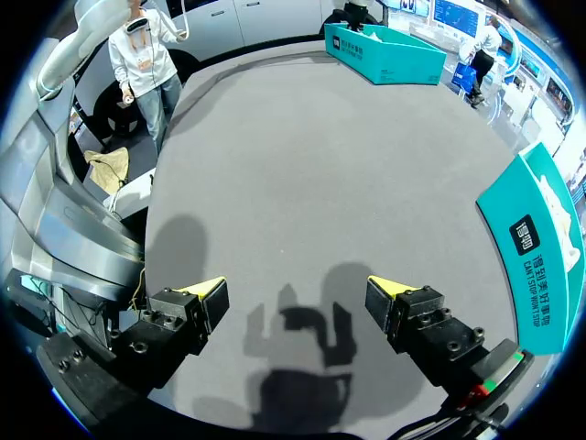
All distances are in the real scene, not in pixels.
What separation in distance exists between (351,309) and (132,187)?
100.2 cm

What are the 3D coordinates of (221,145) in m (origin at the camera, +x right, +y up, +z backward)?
(-0.160, 0.138, -0.371)

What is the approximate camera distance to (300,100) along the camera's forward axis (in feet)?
1.366

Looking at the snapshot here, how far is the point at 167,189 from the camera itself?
0.336 meters

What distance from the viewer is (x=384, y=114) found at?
36.7 cm

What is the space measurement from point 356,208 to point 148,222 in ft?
1.257

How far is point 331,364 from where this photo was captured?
0.178 meters

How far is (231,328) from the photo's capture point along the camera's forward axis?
21.0 centimetres

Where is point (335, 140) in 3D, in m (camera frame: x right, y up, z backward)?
(0.071, 0.130, -0.338)

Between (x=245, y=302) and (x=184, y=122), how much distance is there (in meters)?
0.508

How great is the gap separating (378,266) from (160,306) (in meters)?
0.237

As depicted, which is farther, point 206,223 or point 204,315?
point 206,223

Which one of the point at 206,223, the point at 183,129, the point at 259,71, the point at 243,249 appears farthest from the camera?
the point at 259,71

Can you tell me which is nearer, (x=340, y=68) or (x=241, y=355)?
(x=241, y=355)

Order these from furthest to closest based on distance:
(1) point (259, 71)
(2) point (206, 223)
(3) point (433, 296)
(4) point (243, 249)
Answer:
(1) point (259, 71) → (2) point (206, 223) → (4) point (243, 249) → (3) point (433, 296)

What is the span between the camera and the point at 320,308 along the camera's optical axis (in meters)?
0.214

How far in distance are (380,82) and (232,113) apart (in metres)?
0.419

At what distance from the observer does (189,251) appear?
0.268 metres

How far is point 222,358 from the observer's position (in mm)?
189

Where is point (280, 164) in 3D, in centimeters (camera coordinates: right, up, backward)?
(-2.8, 7.9, -32.4)

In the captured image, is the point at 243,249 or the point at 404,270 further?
the point at 243,249

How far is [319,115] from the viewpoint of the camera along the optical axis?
14.87 inches

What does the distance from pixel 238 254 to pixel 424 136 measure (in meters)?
0.422
